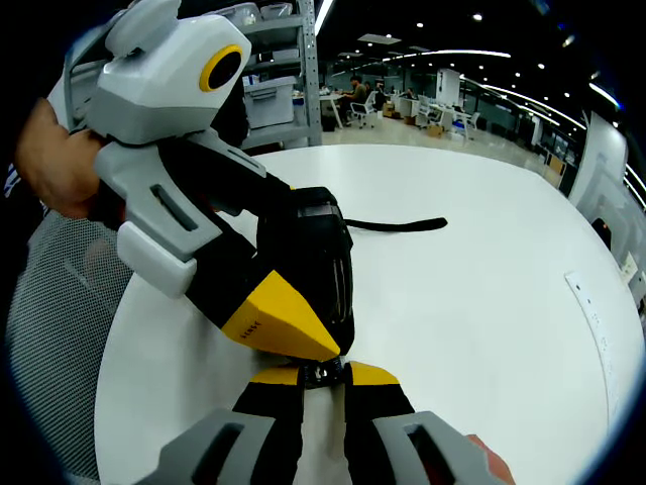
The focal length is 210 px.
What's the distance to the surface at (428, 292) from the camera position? 17 centimeters
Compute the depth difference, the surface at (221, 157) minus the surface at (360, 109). -305 centimeters
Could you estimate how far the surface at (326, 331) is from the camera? 9 centimeters
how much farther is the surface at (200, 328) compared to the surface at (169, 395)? 4 centimeters
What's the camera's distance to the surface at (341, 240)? 10 centimeters
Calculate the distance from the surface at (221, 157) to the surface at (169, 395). 18 centimeters
